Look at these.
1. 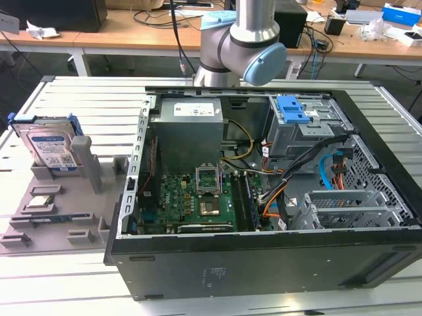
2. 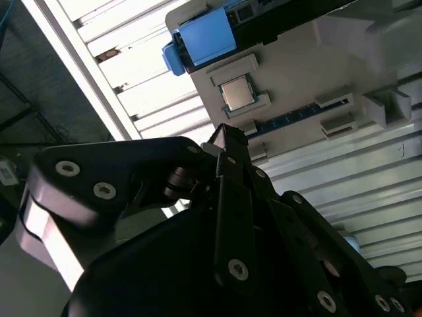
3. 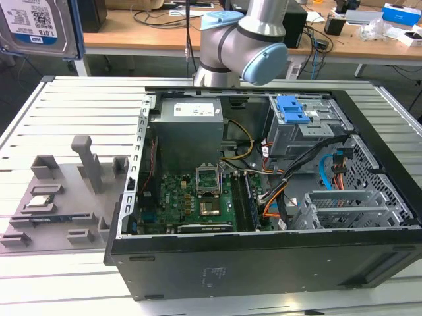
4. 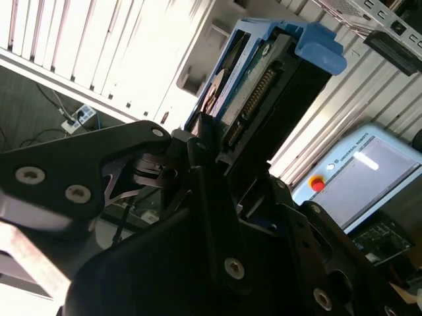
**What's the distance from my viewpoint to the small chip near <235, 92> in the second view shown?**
around 301 mm

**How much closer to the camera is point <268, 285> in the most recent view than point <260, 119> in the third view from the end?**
254 mm

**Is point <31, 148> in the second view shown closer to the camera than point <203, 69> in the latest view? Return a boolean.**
false

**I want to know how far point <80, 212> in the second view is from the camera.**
around 72 mm

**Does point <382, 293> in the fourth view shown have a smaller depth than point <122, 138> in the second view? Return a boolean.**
true

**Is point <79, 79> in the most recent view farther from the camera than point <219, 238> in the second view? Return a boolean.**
true

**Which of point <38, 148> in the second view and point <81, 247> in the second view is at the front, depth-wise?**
point <81, 247> in the second view

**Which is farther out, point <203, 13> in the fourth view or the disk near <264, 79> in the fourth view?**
point <203, 13> in the fourth view

